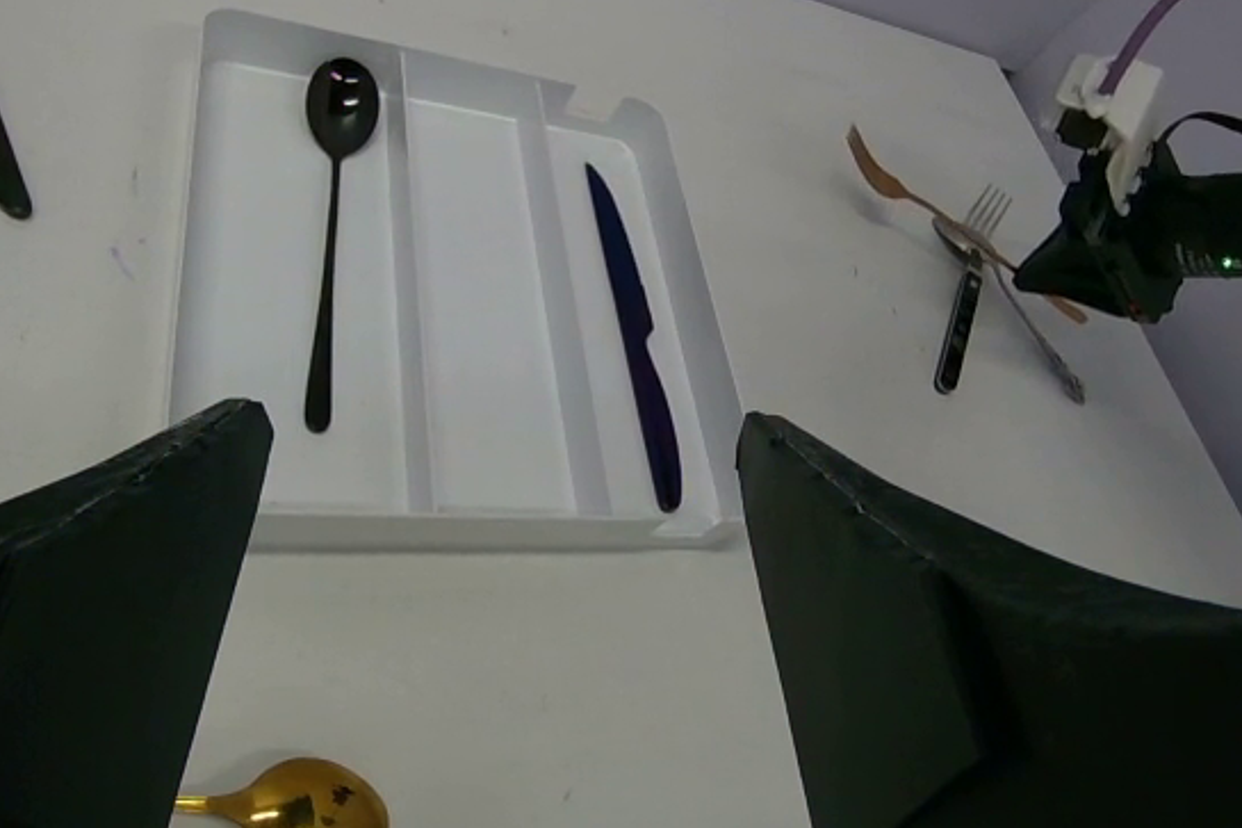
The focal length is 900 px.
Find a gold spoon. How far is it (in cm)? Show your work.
Pixel: (308, 813)
Endpoints: (190, 813), (386, 813)
Apparent size = 386 − 190 = 196 px
Actual size ≈ 6.6 cm
Distance = focal length × actual size ÷ apparent size = 900 × 6.6 ÷ 196 = 30.3 cm
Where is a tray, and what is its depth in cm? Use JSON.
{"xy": [484, 429], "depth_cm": 41.4}
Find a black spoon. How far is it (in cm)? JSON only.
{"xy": [342, 99], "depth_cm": 45.2}
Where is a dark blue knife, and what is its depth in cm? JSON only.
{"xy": [632, 304], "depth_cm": 48.8}
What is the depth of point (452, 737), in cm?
34.0
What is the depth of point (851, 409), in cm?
52.0
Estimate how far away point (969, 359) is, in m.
0.590
